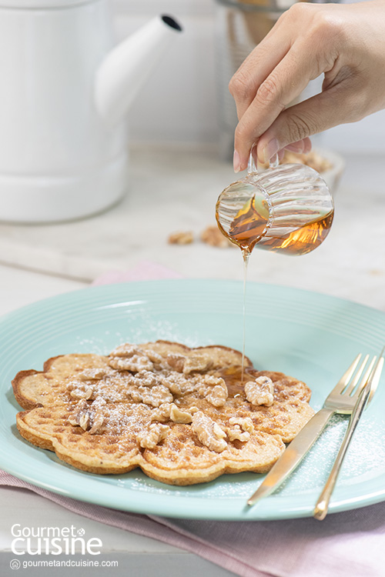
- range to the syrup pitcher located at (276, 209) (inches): 26
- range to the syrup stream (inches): 27
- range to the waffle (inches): 25
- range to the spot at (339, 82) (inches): 27
